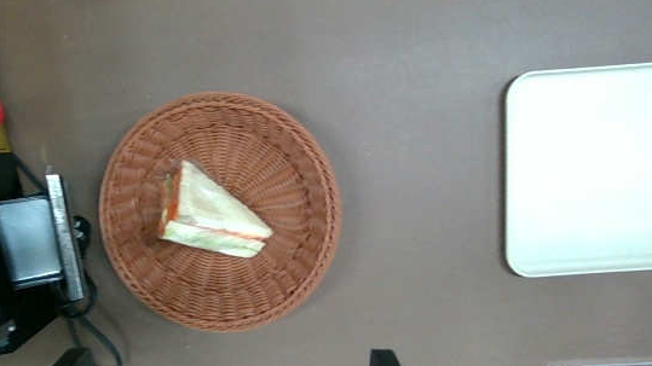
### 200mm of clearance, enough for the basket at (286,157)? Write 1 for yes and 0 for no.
0

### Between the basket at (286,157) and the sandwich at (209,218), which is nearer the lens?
The sandwich

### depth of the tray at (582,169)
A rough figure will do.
Approx. 599mm

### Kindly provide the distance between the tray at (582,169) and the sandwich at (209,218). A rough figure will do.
Approx. 479mm

